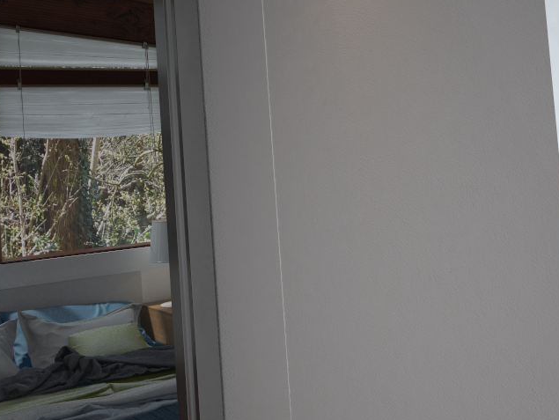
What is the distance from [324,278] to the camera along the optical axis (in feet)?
3.72

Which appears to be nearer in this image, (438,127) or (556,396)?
(556,396)

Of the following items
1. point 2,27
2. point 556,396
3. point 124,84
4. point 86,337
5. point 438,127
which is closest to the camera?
point 556,396

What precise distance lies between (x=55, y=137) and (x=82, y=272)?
953 mm

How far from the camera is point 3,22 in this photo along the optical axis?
5.24 m

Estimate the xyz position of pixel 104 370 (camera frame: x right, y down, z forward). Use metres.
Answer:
(-0.90, 0.81, 4.07)

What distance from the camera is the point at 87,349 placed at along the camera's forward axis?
4.59 m

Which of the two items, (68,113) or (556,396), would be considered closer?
(556,396)

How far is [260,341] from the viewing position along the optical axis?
1309mm

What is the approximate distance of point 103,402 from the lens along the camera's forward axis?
12.1 feet

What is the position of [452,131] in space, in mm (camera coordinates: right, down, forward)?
(200, -91, 882)

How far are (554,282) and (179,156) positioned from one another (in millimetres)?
795

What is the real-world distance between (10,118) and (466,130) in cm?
483

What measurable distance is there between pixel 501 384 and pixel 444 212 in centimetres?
20

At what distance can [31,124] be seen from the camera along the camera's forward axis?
5.29 m

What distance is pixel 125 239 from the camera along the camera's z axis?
18.7 ft

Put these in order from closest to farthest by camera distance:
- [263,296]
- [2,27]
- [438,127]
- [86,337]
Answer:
[438,127] < [263,296] < [86,337] < [2,27]

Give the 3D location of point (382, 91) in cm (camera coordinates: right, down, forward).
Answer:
(13, -15, 98)

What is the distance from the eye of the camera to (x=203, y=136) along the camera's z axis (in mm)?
1412

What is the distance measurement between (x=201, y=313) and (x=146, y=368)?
2.85 metres

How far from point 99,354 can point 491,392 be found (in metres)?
3.98

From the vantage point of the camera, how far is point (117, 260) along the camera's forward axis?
5524 mm

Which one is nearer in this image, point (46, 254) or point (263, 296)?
point (263, 296)
